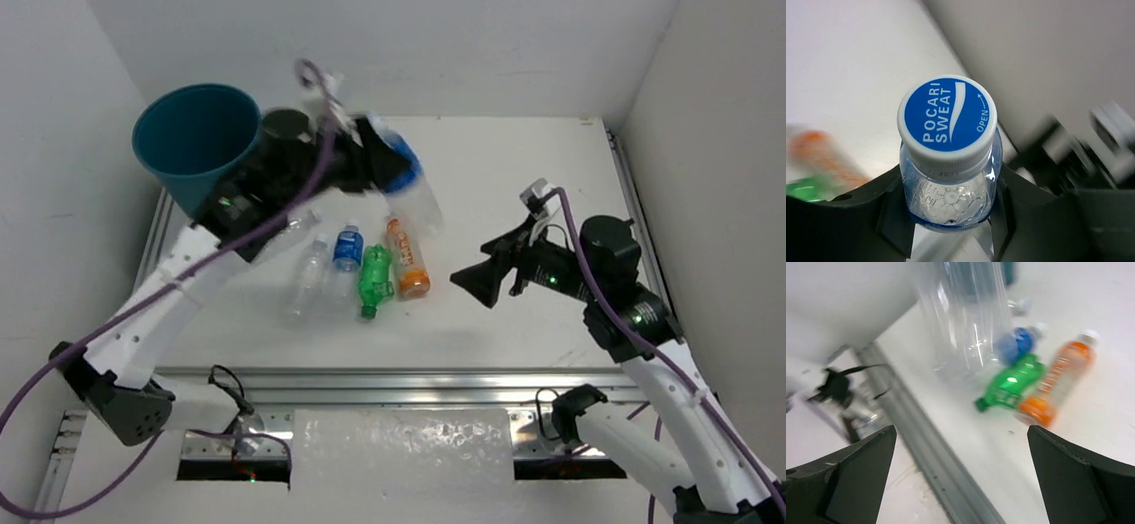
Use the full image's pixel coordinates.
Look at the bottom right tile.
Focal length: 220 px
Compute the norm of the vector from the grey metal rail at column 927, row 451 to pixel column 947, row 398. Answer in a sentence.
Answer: A straight line from the grey metal rail at column 927, row 451 to pixel column 947, row 398 would be 131 mm long.
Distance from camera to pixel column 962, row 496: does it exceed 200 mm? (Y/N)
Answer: Y
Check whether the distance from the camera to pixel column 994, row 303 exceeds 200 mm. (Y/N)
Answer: Y
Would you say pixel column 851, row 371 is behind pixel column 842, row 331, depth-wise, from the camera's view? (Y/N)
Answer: N
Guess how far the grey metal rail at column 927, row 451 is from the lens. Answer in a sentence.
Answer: Along the camera's viewing axis, the grey metal rail at column 927, row 451 is 494 mm out.
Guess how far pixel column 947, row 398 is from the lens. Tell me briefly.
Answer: Pixel column 947, row 398 sits 536 mm from the camera.
